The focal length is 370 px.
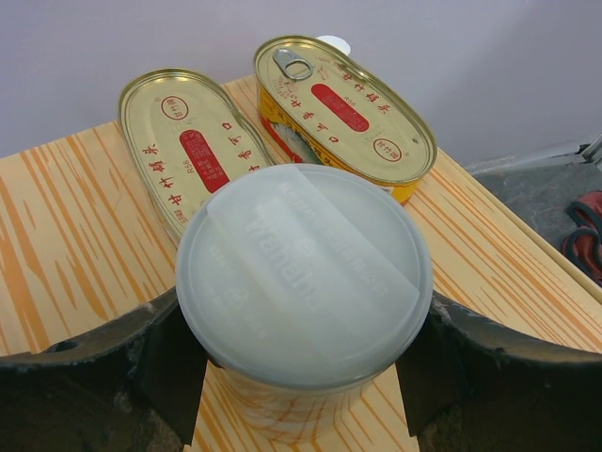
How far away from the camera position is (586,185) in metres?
0.699

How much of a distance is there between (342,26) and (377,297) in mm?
396

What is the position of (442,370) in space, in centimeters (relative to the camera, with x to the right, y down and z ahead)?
(3.2, 3.4, 8.6)

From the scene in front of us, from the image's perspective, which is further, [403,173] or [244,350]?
[403,173]

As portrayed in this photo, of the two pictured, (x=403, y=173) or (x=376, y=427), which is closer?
(x=376, y=427)

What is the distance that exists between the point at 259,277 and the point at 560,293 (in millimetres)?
226

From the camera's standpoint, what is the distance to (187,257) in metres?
0.095

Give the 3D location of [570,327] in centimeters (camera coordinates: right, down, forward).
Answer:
(16.0, 6.2, 22.1)

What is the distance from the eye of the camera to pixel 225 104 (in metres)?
0.232

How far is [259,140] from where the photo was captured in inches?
8.80

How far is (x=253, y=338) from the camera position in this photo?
0.269 ft

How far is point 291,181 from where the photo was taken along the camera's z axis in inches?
4.29

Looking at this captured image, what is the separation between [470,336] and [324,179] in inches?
2.32

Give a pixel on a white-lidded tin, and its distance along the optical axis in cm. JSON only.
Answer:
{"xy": [303, 268], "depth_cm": 9.2}

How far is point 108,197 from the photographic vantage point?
0.229 m

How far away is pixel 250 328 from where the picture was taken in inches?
3.29

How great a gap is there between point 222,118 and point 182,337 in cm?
15.9

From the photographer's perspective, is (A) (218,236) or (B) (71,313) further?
(B) (71,313)
